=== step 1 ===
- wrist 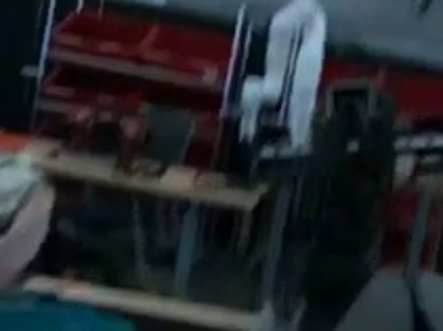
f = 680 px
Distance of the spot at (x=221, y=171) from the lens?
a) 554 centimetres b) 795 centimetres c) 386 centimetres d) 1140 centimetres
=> c) 386 centimetres
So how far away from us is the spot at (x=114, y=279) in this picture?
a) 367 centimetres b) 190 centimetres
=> a) 367 centimetres
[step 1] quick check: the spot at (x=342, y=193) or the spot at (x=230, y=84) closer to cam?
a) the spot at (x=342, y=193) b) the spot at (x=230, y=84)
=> a) the spot at (x=342, y=193)
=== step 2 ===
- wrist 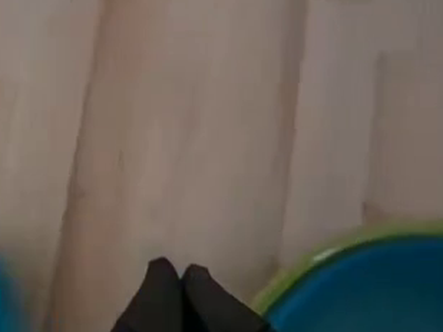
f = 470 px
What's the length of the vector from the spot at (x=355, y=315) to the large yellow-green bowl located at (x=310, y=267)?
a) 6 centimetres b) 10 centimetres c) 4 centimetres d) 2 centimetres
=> c) 4 centimetres
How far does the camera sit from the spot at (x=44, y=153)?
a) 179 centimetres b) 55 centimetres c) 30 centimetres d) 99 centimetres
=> c) 30 centimetres
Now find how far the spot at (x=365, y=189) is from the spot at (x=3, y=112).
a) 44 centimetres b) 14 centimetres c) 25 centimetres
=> c) 25 centimetres
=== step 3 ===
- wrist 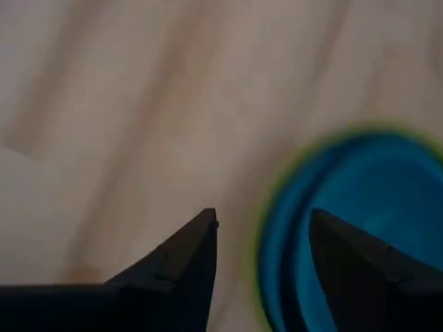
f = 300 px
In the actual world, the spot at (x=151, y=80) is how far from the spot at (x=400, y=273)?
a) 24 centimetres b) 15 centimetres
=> a) 24 centimetres
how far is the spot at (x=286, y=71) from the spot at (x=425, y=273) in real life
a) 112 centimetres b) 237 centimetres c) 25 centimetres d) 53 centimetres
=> c) 25 centimetres
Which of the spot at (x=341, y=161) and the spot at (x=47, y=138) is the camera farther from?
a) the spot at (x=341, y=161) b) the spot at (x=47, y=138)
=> b) the spot at (x=47, y=138)
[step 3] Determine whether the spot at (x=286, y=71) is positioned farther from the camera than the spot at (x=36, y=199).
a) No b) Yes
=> b) Yes
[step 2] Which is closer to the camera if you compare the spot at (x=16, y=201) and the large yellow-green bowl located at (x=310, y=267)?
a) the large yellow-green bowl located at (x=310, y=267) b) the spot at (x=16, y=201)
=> a) the large yellow-green bowl located at (x=310, y=267)
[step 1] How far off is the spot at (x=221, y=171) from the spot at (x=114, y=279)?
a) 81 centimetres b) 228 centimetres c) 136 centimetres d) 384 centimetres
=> a) 81 centimetres
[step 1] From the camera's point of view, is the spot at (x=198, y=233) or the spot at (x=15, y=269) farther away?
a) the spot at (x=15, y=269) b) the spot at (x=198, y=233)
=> b) the spot at (x=198, y=233)
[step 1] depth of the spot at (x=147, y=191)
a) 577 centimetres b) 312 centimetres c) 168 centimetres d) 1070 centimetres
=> b) 312 centimetres
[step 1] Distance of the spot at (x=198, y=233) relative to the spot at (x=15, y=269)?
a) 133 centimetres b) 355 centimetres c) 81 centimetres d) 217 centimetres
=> a) 133 centimetres
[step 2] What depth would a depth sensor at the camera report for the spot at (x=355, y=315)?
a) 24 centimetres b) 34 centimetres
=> a) 24 centimetres
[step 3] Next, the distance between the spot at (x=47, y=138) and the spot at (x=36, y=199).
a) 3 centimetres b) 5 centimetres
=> b) 5 centimetres
